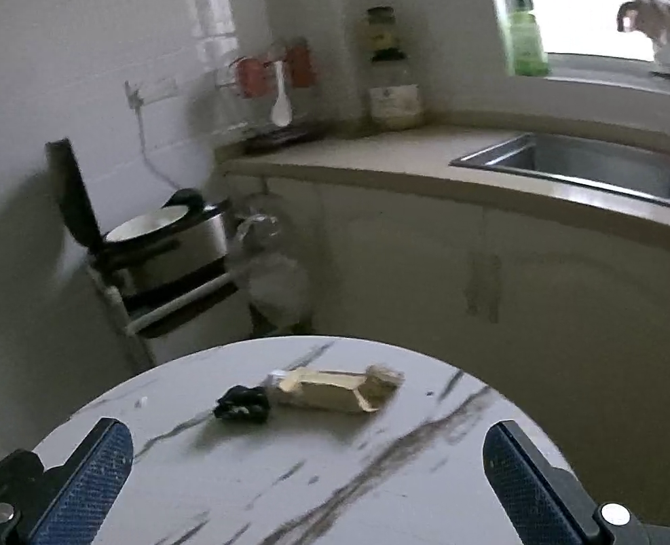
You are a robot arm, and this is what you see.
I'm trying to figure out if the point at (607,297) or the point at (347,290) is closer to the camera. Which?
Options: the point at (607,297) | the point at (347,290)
the point at (607,297)
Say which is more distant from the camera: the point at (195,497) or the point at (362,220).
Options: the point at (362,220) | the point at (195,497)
the point at (362,220)
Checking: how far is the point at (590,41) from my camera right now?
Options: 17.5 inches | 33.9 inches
33.9 inches
